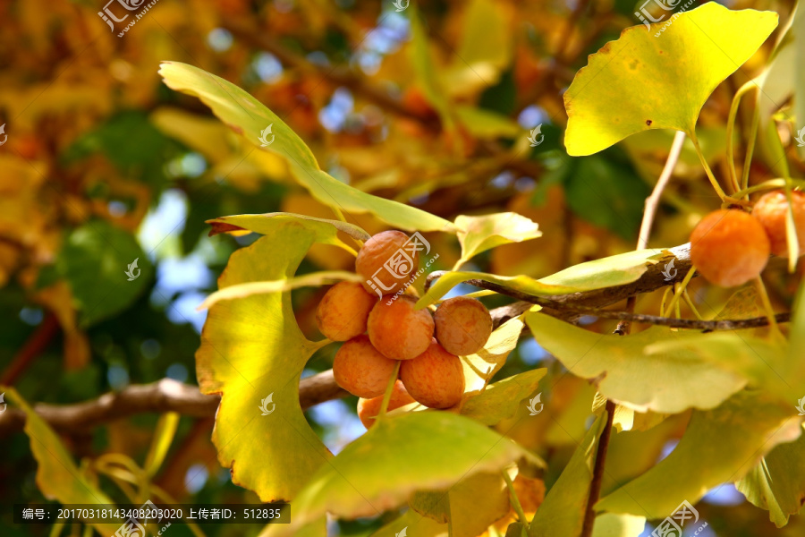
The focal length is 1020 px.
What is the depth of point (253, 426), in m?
0.32
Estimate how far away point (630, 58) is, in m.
0.31
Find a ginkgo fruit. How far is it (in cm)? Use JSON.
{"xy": [729, 247], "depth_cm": 27.5}
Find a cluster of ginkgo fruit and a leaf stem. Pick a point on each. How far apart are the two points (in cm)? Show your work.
Cluster of ginkgo fruit: at (398, 333), depth ≈ 30.2 cm
Leaf stem: at (732, 130), depth ≈ 29.7 cm
Difference in the image plane ≈ 11.4 cm
Depth difference = 30.2 - 29.7 = 0.5 cm
Straight-line distance = √(difference in the image plane² + depth difference²) = √(11.4² + 0.5²) = 11.4 cm
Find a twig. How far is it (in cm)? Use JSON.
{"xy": [659, 191], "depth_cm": 36.3}
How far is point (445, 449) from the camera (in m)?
0.26
